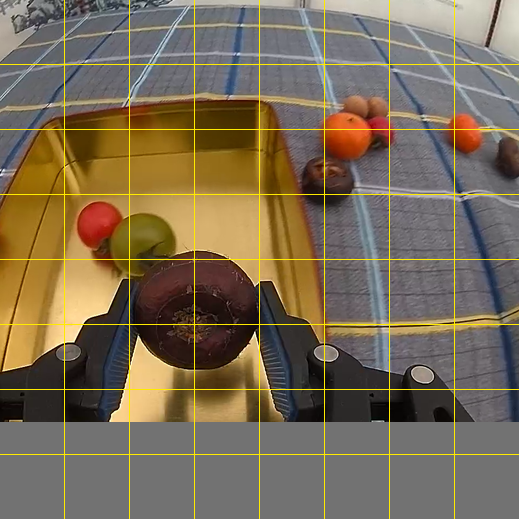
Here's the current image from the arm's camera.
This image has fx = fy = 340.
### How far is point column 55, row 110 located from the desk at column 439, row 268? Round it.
39 cm

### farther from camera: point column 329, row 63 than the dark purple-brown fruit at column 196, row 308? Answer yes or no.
yes

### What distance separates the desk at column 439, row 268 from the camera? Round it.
21 cm

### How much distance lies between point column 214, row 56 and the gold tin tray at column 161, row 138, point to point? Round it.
19 cm

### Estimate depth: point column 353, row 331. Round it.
18 cm

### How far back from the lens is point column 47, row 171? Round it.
22 cm

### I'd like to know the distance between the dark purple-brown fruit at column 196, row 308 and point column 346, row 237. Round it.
15 cm

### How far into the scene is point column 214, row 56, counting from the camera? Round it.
38 cm

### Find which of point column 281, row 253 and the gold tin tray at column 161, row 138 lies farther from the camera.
the gold tin tray at column 161, row 138

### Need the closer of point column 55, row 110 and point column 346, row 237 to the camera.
point column 346, row 237

